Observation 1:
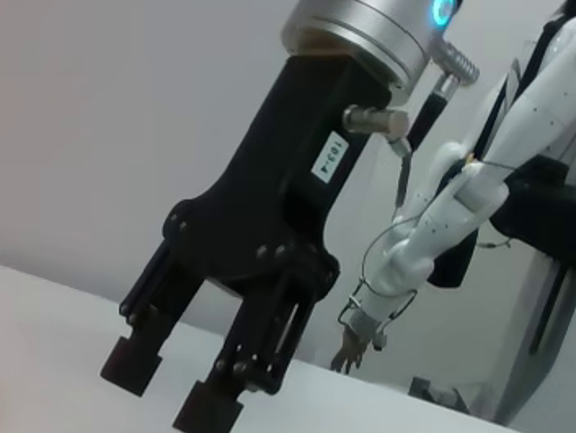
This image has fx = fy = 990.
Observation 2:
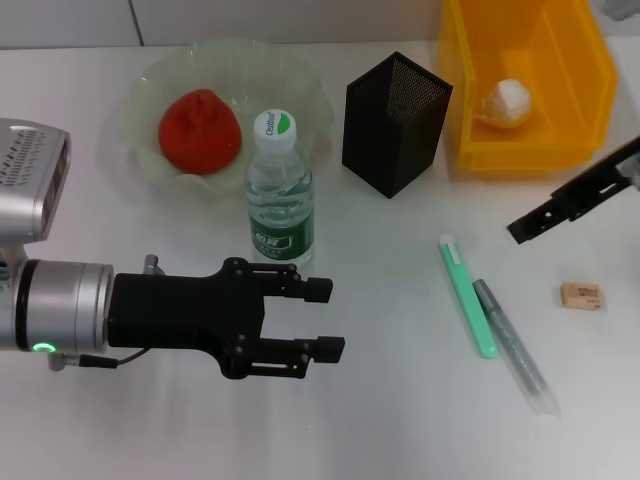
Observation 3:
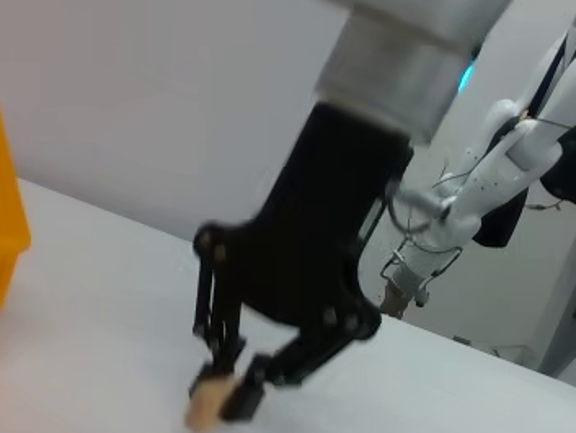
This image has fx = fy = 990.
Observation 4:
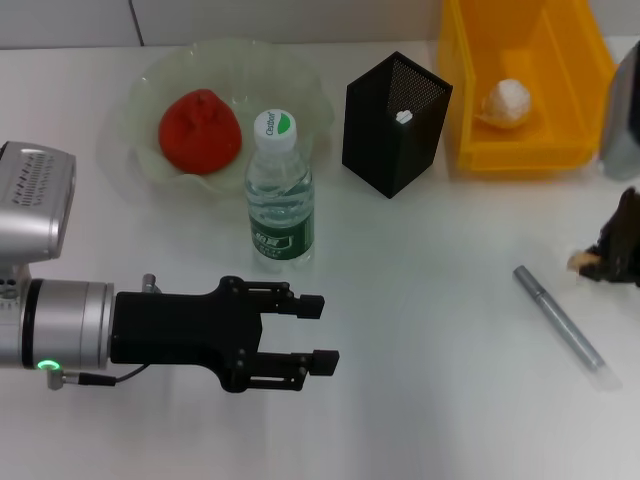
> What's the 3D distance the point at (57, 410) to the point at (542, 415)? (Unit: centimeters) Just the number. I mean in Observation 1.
166
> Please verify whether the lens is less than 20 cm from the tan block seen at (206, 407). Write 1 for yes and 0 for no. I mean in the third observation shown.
0
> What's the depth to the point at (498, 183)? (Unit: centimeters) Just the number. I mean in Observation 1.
184
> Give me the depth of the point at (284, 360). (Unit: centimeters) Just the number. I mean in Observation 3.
47
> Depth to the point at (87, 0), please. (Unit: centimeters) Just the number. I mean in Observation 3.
78
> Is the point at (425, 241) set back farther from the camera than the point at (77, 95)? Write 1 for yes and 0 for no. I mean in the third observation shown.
1
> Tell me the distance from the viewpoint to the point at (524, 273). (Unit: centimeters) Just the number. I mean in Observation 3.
275
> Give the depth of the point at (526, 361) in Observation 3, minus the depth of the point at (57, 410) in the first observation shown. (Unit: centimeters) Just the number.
163
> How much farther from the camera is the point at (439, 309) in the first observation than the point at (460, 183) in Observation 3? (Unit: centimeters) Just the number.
77
